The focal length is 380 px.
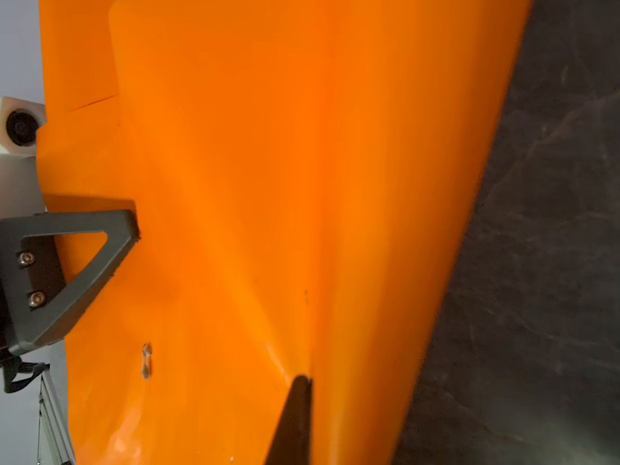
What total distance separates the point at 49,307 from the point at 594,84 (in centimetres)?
23.7

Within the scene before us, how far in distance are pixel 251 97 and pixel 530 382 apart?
0.109 meters

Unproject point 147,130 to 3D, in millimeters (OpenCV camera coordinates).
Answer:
(-65, -39, 149)

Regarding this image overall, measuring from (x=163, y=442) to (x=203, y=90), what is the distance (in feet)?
0.467

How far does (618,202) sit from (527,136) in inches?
1.01

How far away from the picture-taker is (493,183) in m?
0.110

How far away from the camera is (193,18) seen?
0.122 m

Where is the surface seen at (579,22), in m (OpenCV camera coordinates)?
(0.069, -0.050, 0.090)

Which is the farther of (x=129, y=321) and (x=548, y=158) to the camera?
(x=129, y=321)

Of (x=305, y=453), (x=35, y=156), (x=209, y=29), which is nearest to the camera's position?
(x=305, y=453)

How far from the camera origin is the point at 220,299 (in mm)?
141

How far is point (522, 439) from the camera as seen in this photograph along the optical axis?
112mm

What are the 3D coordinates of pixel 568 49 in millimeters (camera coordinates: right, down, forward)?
(67, -44, 93)

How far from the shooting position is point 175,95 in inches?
5.21

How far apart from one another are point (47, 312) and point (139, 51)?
13.4 cm

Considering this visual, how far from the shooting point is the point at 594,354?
9.7 centimetres

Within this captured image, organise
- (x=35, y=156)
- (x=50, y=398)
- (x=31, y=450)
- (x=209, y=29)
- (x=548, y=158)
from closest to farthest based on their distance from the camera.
(x=548, y=158) → (x=209, y=29) → (x=35, y=156) → (x=50, y=398) → (x=31, y=450)

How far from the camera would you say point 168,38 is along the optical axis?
129 millimetres

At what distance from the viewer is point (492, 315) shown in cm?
11.4

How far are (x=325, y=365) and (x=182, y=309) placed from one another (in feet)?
0.333

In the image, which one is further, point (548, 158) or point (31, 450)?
point (31, 450)

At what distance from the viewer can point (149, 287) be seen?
0.176 metres

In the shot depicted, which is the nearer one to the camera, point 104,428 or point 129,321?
point 129,321
